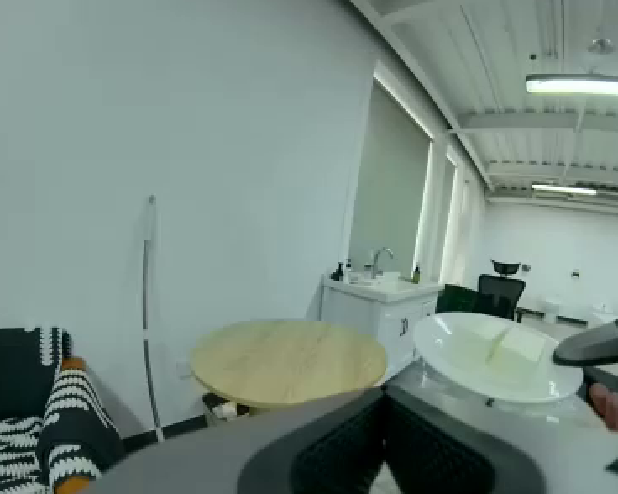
Say whether the spot at pixel (324, 246) is located less than 300 centimeters from the camera that shot this. Return JSON. Answer: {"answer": true}
What's the camera depth reading for the spot at pixel (590, 289), in centimeters? Return JSON. Answer: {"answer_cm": 267}
Which of these is closer to the viewer: the spot at pixel (397, 288) or the spot at pixel (204, 296)? Return JSON. Answer: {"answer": "spot at pixel (204, 296)"}
